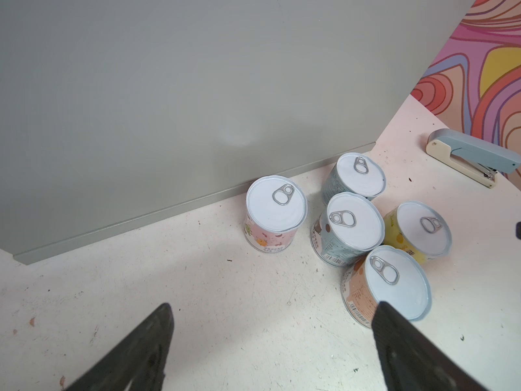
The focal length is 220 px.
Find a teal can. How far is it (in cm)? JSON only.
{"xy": [359, 174], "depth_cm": 31.3}
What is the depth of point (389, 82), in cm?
29.9
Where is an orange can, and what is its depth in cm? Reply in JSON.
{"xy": [396, 281], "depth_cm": 23.5}
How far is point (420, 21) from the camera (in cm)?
23.8
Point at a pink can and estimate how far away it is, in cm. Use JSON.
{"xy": [275, 209], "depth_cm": 25.7}
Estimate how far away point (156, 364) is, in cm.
8.5
